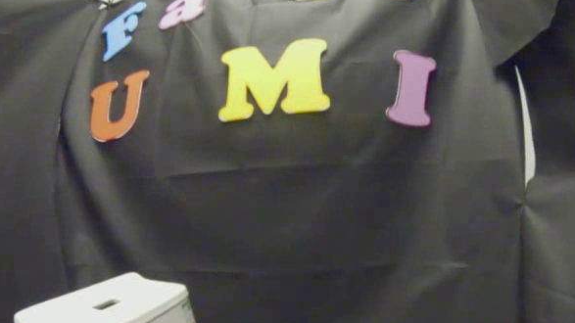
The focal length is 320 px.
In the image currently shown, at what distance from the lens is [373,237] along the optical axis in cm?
102.2

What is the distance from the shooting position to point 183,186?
1.147m

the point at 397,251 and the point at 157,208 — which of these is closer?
the point at 397,251

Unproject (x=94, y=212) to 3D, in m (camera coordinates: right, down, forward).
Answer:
(-0.872, 0.187, 1.196)

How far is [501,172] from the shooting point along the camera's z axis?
2.726 ft

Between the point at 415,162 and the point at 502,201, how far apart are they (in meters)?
0.326

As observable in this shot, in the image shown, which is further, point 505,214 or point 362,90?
point 362,90

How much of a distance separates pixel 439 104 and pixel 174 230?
109.4 cm

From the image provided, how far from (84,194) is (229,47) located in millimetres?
921

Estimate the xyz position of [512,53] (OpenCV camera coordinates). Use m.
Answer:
(0.650, -0.451, 0.750)

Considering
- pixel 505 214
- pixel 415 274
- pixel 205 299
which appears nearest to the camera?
pixel 505 214

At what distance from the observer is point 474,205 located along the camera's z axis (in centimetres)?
88.8

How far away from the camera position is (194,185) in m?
1.139

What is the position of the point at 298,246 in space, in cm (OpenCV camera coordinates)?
(3.4, 33.5, 106.1)

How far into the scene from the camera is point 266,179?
1.087 metres

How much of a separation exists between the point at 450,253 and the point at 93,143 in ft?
5.093

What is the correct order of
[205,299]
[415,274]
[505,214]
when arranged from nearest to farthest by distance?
1. [505,214]
2. [415,274]
3. [205,299]

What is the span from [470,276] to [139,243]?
1.280m

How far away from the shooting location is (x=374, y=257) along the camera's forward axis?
3.323ft

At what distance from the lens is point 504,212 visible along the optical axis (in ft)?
2.650

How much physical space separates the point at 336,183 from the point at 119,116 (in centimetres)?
98.3

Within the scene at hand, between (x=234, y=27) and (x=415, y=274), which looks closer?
(x=415, y=274)

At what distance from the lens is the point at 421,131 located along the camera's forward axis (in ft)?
3.300
